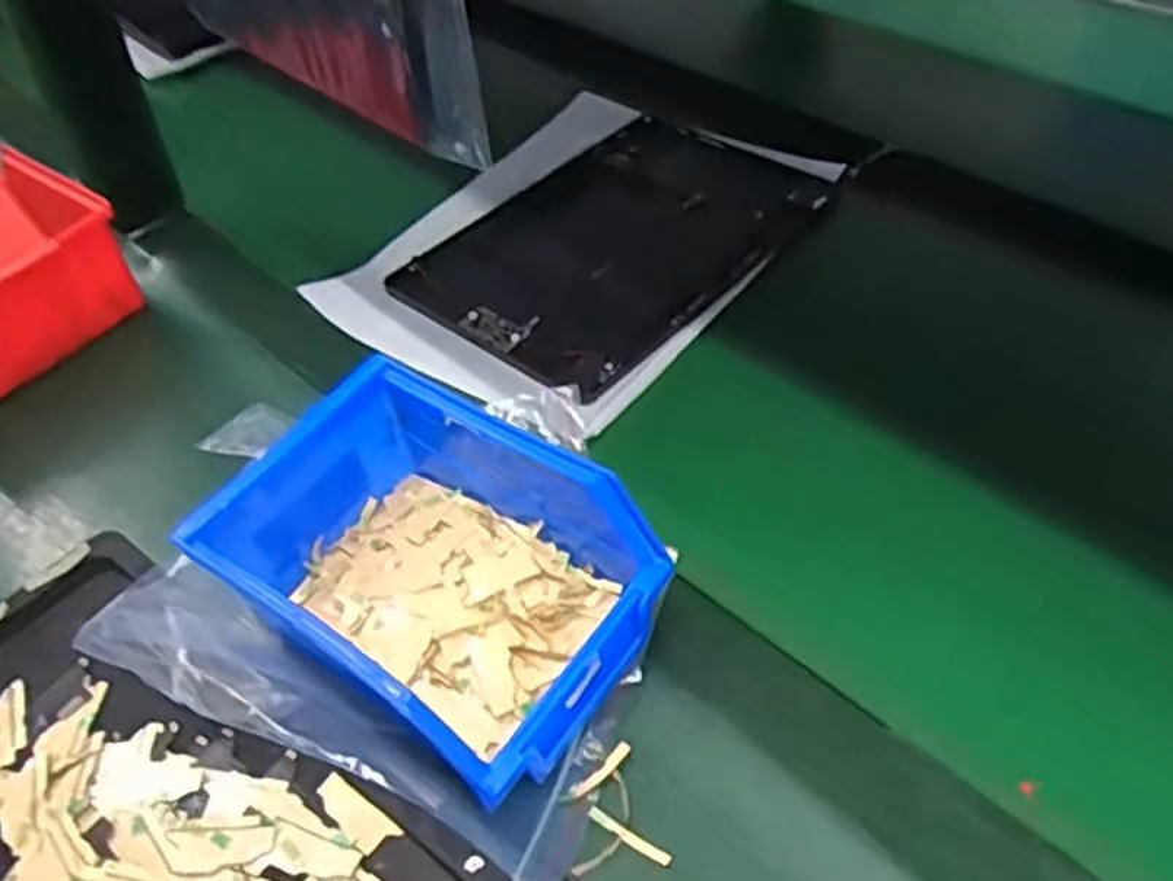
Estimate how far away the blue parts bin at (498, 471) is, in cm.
36.7
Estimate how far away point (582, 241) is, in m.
0.556
